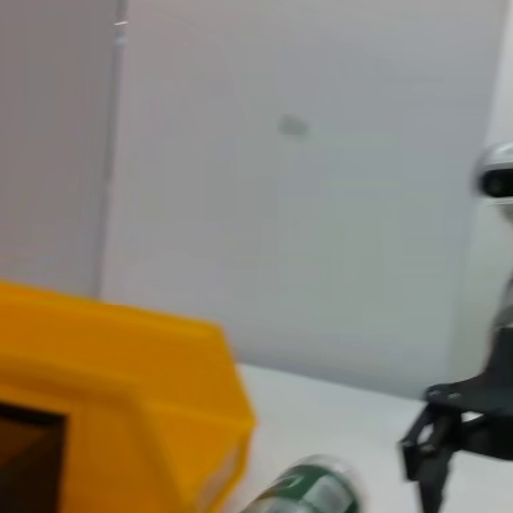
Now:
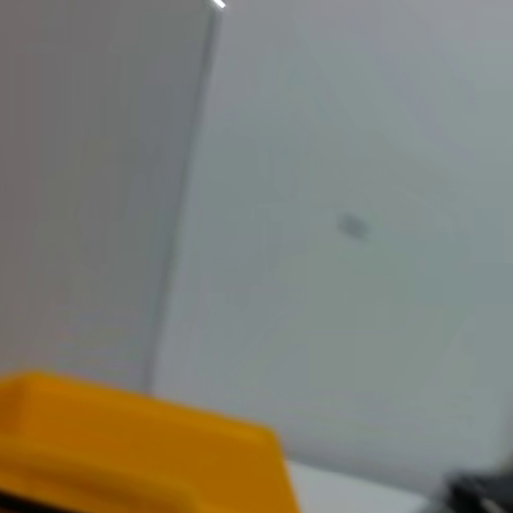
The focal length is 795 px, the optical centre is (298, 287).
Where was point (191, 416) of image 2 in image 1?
[139, 316]
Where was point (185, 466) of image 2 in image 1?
[135, 365]
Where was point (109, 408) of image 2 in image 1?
[54, 311]
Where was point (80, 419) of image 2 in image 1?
[25, 322]
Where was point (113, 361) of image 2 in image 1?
[58, 269]
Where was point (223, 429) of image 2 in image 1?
[171, 327]
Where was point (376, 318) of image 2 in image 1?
[324, 219]
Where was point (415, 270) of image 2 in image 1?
[363, 169]
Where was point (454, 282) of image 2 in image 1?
[402, 180]
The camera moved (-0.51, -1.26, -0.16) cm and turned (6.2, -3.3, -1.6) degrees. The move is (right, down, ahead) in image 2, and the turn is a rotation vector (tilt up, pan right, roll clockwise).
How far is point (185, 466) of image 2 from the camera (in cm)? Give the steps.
In image 1: (135, 365)
Lens distortion: small
Without the rotation = (135, 365) rotated by (-6.2, 3.3, 1.6) degrees = (177, 448)
Shift in y = 448 - 466 = -18 px
Pixels from centre = 448 - 287 = 161 px
Depth = (focal length * move down - pixels from centre * move ahead) / shift = (795 * (-1.26) - 161 * (-0.16)) / (-18) = (-1001.7 - (-25.76)) / (-18) = -975.94 / (-18) = 54.2 cm
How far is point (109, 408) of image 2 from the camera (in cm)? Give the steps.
In image 1: (54, 311)
Lens distortion: small
Without the rotation = (54, 311) rotated by (-6.2, 3.3, 1.6) degrees = (100, 390)
Shift in y = 390 - 408 = -18 px
Pixels from centre = 390 - 287 = 103 px
Depth = (focal length * move down - pixels from centre * move ahead) / shift = (795 * (-1.26) - 103 * (-0.16)) / (-18) = (-1001.7 - (-16.48)) / (-18) = -985.22 / (-18) = 54.7 cm
